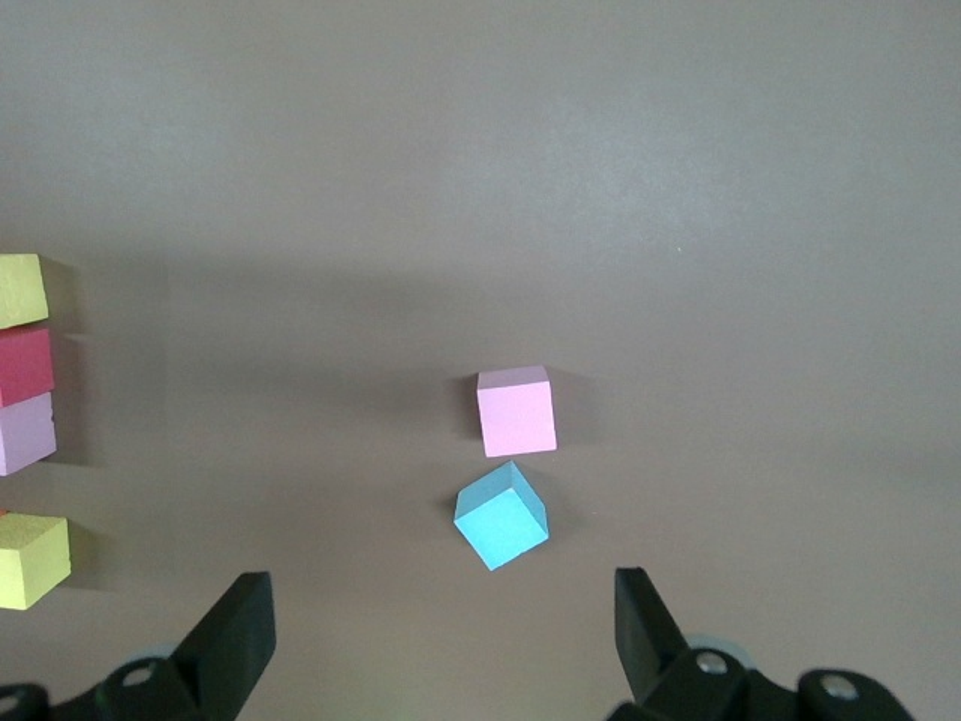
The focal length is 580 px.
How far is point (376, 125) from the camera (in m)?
0.486
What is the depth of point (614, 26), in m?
0.462
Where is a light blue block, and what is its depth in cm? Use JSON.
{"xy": [502, 517], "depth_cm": 50.3}
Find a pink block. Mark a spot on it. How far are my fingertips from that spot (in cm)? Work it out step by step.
Where the fingertips would meet: pixel (445, 574), depth: about 16.4 cm
Pink block: pixel (515, 410), depth: about 47.5 cm
Forward = object depth - fingertip depth = 47.5 - 16.4 = 31.1 cm
Right of the fingertips: about 3.7 cm
Down from the fingertips: about -2.1 cm
Distance = sqrt(forward^2 + right^2 + down^2) = sqrt(31.1^2 + 3.7^2 + (-2.1)^2) = 31.4 cm
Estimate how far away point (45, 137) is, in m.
0.496
